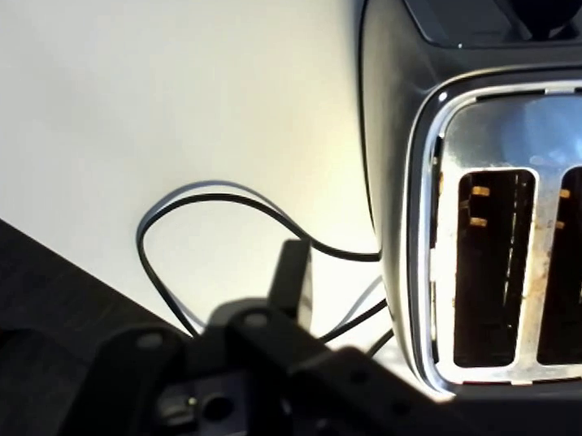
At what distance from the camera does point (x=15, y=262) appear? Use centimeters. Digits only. 102.1
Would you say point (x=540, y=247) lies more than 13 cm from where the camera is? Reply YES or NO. YES
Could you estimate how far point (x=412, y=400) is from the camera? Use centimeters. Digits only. 8.6
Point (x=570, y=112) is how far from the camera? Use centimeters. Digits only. 24.7
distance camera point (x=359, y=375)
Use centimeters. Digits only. 9.2
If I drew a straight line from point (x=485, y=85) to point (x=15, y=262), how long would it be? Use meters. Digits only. 0.942
